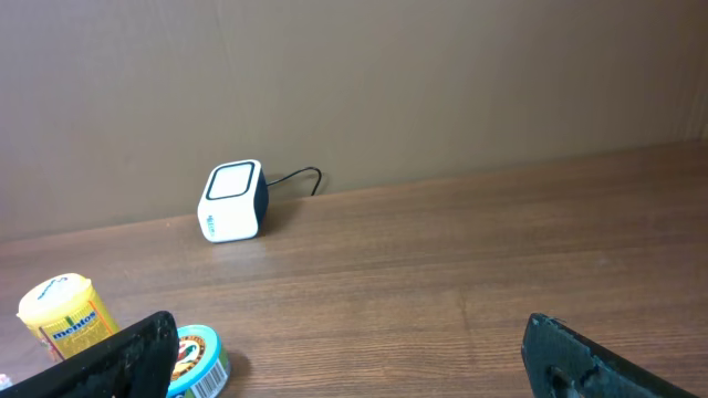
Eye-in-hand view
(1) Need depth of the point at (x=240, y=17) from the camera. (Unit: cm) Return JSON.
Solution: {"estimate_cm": 54}
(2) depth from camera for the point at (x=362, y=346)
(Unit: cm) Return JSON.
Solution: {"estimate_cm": 32}
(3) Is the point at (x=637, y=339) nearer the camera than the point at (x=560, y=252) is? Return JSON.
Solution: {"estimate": true}
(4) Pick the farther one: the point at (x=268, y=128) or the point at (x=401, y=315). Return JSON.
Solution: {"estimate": "point at (x=268, y=128)"}
